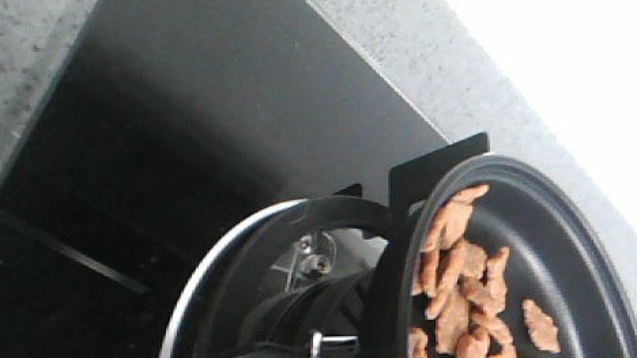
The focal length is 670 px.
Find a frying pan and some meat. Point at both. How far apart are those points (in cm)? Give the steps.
Frying pan: pixel (558, 267), depth ~ 27.3 cm
Meat: pixel (541, 324), depth ~ 26.8 cm
Offset in the image plane ~ 2.4 cm
Depth offset = 27.3 - 26.8 = 0.5 cm
Total distance = sqrt(offset in the image plane**2 + depth offset**2) = sqrt(2.4**2 + 0.5**2) = 2.5 cm
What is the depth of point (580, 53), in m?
0.420
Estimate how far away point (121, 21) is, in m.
0.233
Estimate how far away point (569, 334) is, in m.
0.281
